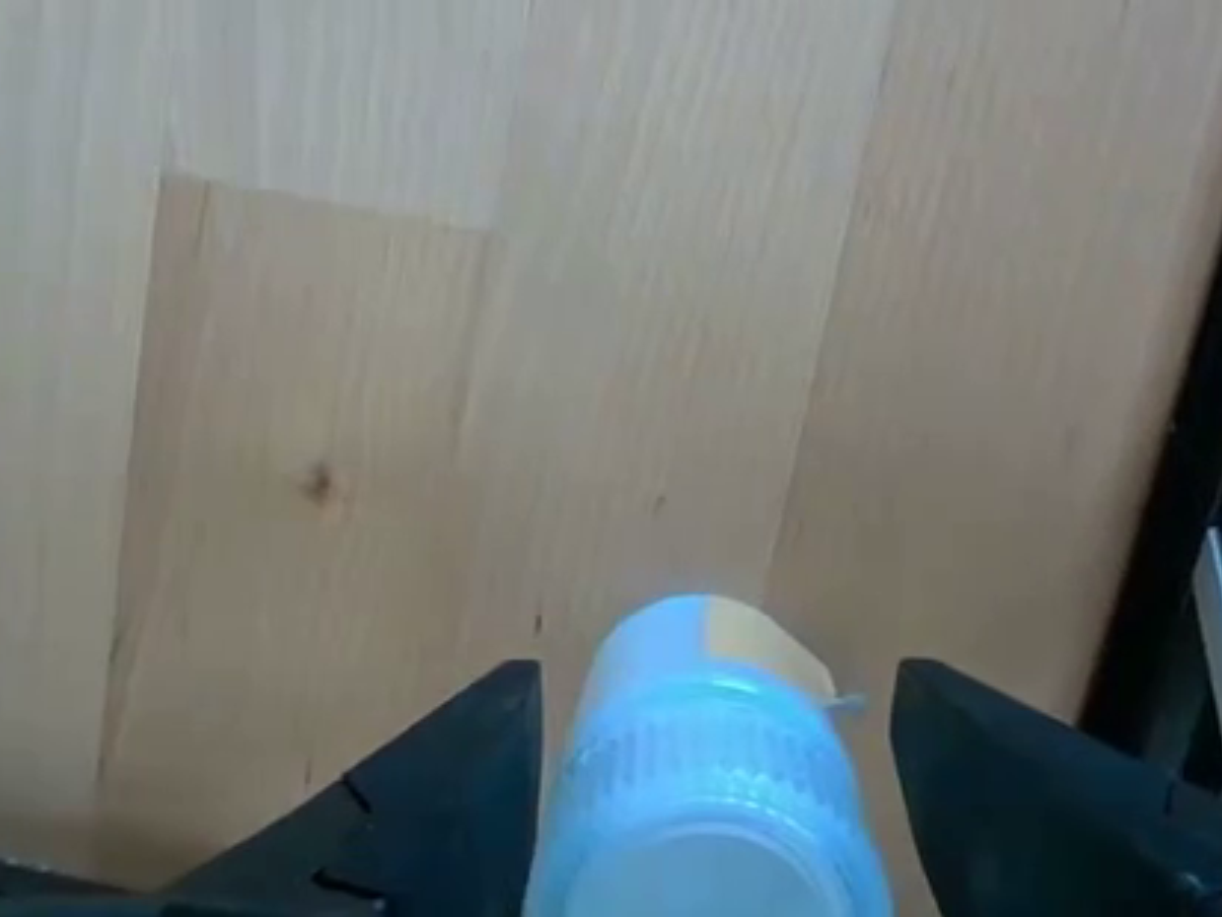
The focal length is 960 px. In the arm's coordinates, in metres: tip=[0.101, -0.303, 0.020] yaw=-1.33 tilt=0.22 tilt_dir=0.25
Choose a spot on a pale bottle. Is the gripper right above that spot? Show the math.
Pale bottle: pixel (705, 829)
Where the gripper would land: (713, 708)
Gap right in the picture ≈ -0.003 m
Gap up in the picture ≈ 0.000 m
Picture right, in the arm's axes = (cos(yaw), sin(yaw)) = (cos(-1.33), sin(-1.33)) = (0.238, -0.971)
Picture up, in the arm's axes = (-sin(yaw), cos(yaw)) = (0.971, 0.238)
Move = gap right · picture right + gap up · picture up = -0.003 · (0.238, -0.971) + 0.000 · (0.971, 0.238) = (-0.001, 0.003) m
Goal = tip + move = (0.101, -0.303) + (-0.001, 0.003) = (0.100, -0.300) m
Length of the move = √((-0.001)² + 0.003²) = 0.003 m
Lined up (within 0.02 m)? 0.003 < 0.02, so yes
